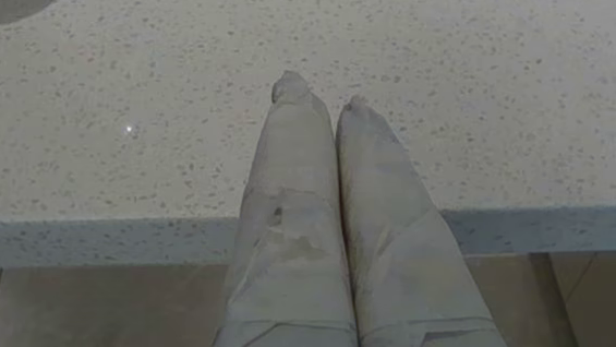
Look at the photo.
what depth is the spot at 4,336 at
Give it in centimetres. Approx. 119.4 cm.
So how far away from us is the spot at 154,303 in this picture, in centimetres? Approx. 123.4 cm.
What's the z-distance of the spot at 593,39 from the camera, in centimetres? Approx. 40.9 cm.
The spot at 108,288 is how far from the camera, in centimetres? Approx. 125.5 cm.
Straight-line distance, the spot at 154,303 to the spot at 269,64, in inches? Approx. 36.6 in.
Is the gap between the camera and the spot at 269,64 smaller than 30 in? Yes.
